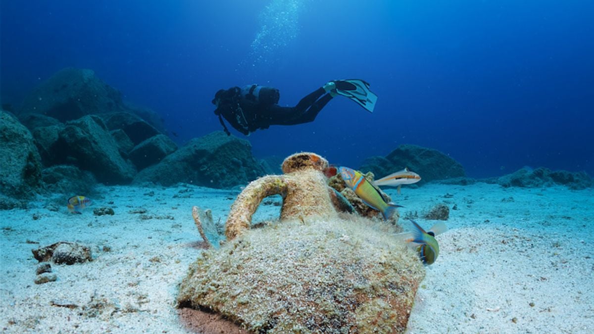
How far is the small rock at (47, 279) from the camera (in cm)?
241.6
